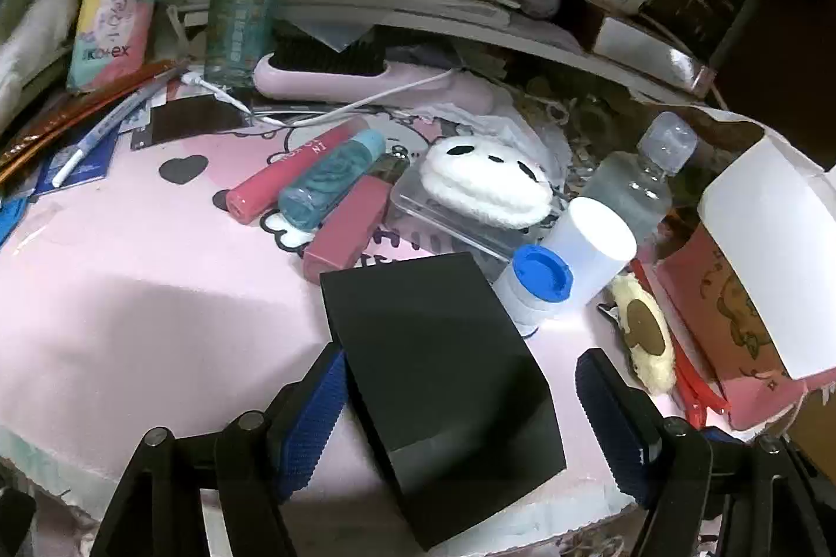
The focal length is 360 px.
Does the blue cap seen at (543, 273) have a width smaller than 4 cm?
yes

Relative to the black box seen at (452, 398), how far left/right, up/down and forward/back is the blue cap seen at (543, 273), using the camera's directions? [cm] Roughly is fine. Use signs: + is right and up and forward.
4, 4, 4

